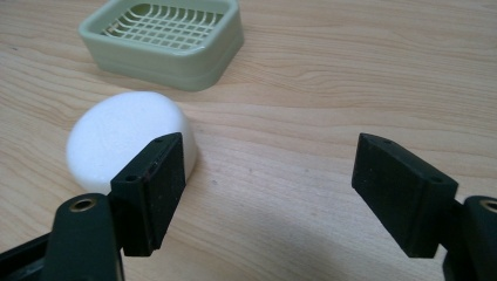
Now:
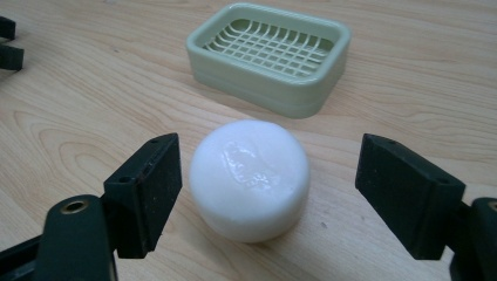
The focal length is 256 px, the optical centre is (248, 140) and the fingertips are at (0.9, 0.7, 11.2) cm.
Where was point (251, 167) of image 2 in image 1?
[125, 134]
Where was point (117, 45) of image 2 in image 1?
[16, 42]
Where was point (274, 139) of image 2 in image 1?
[151, 106]
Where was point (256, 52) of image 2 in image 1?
[154, 33]
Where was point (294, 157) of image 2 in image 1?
[170, 120]
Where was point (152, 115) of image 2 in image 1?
[52, 107]
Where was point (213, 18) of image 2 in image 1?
[108, 4]
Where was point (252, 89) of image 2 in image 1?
[148, 68]
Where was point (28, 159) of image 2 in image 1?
out of view
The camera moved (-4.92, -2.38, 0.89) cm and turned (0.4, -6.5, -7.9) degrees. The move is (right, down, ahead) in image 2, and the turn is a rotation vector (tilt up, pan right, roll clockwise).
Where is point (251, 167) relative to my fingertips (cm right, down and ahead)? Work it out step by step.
In image 1: (125, 134)
Lens distortion: small
With the camera's turn undone = (125, 134) rotated by (-0.4, 6.5, 7.9) degrees = (161, 122)
Disparity in x = 161 − 251 = -90 px
Pixels from centre = 161 − 248 = -87 px
Depth = (focal length × move right − pixels from centre × move ahead) ÷ disparity = (256 × (-4.92) − (-87) × 0.89) ÷ (-90) = (-1259.52 − (-77.43)) ÷ (-90) = -1182.09 ÷ (-90) = 13.1 cm
Right of the camera = (x − centre x) × depth ÷ focal length = (251 − 248) × 13.1 ÷ 256 = 0.2 cm
Down from the camera = (y − centre y) × depth ÷ focal length = (167 − 140) × 13.1 ÷ 256 = 1.4 cm
Offset = (right, down, depth) − fingertips = (0.2, 1.4, 13.1) − (0.9, 0.7, 11.2) = (-0.7, 0.7, 1.9) cm
Between the fingers? no
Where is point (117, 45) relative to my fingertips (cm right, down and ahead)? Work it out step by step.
In image 1: (16, 42)
Lens distortion: small
With the camera's turn undone = (16, 42) rotated by (-0.4, 6.5, 7.9) degrees = (78, 26)
Disparity in x = 78 − 117 = -39 px
Pixels from centre = 78 − 248 = -170 px
Depth = (focal length × move right − pixels from centre × move ahead) ÷ disparity = (256 × (-4.92) − (-170) × 0.89) ÷ (-39) = (-1259.52 − (-151.3)) ÷ (-39) = -1108.22 ÷ (-39) = 28.4 cm
Right of the camera ≈ -14.6 cm
Down from the camera ≈ -10.7 cm
Offset = (right, down, depth) − fingertips = (-14.6, -10.7, 28.4) − (0.9, 0.7, 11.2) = (-15.5, -11.4, 17.2) cm
Between the fingers? no
